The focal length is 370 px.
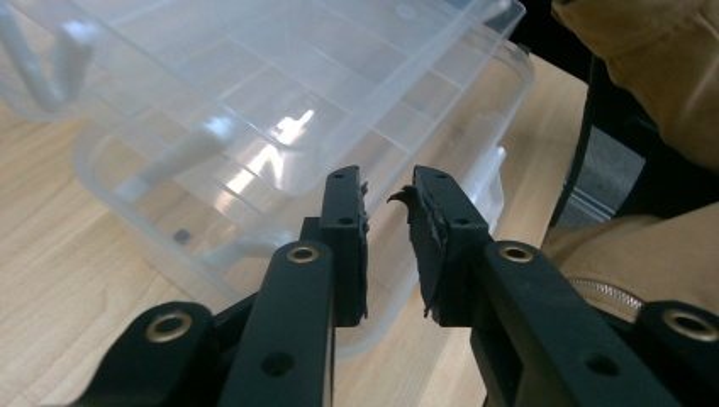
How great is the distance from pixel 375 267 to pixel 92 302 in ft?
0.65

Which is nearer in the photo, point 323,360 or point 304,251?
point 323,360

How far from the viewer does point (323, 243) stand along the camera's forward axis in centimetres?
8.3

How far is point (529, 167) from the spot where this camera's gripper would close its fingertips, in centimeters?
35.3

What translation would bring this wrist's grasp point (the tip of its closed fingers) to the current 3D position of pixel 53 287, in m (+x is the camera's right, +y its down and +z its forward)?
(-0.207, 0.060, 0.134)

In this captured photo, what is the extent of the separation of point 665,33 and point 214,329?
436 mm

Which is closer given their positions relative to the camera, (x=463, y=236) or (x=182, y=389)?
(x=182, y=389)

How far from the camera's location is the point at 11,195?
268mm

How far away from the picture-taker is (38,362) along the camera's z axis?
219mm

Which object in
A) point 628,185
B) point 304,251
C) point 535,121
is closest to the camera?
point 304,251

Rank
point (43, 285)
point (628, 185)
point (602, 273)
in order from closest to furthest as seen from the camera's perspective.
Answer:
point (43, 285), point (602, 273), point (628, 185)

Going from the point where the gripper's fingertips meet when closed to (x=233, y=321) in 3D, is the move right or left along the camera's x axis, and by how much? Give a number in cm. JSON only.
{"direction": "left", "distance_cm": 2.9}

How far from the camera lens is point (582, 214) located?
1302 millimetres

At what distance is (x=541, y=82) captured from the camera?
50.7cm

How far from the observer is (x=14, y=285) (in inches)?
9.36

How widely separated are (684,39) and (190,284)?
1.505 ft

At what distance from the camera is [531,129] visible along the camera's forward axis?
444 mm

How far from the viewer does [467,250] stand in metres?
0.08

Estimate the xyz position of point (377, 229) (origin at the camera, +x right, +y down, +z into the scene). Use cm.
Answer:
(1.5, 2.2, 32.0)

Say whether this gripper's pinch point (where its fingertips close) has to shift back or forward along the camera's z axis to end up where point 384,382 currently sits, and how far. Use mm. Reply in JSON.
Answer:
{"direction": "forward", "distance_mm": 146}

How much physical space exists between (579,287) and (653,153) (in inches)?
11.79

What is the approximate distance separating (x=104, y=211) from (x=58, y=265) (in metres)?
0.05

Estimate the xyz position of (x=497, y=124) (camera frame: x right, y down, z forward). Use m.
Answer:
(0.104, -0.060, 0.278)

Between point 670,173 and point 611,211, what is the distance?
1072 millimetres

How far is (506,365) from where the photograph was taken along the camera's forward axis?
0.230ft

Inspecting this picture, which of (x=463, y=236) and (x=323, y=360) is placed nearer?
(x=323, y=360)

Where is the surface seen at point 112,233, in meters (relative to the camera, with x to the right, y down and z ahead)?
(-0.182, 0.022, 0.269)
